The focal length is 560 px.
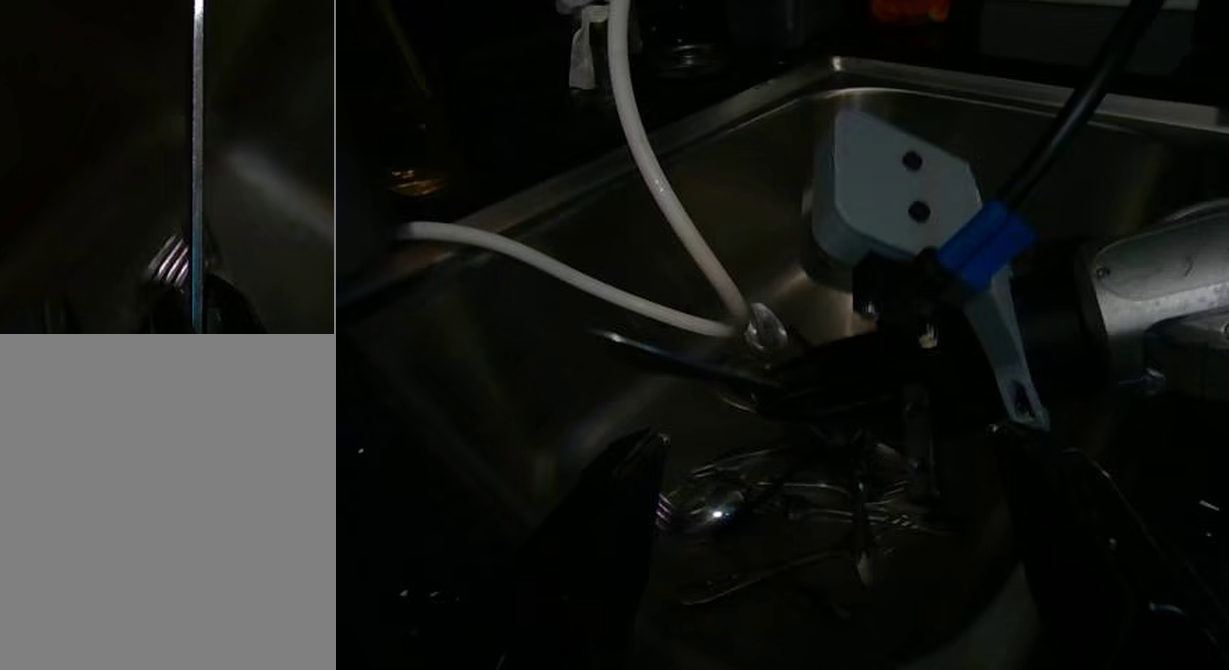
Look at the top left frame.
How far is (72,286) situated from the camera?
30.8 centimetres

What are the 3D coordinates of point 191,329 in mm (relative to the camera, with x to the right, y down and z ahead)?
(4, 25, 83)

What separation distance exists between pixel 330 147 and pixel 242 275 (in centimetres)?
9.5

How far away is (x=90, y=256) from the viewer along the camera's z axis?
0.317m

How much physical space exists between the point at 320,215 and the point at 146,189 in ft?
0.383

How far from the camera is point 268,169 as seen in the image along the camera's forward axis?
0.365 metres

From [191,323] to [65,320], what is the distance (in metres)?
0.233

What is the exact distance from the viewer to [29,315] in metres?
0.296

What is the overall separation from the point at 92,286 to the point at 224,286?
0.238 m

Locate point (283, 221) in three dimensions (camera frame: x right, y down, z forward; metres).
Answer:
(0.076, 0.036, 0.362)

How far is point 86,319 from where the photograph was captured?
0.305 m

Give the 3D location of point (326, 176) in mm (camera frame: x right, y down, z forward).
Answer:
(101, 6, 353)

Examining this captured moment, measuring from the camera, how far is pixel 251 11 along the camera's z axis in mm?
290

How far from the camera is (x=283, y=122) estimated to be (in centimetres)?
34.5

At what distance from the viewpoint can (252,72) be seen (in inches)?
12.71

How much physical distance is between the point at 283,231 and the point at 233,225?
0.112ft

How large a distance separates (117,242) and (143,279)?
1.07 inches

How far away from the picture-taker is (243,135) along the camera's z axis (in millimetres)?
360
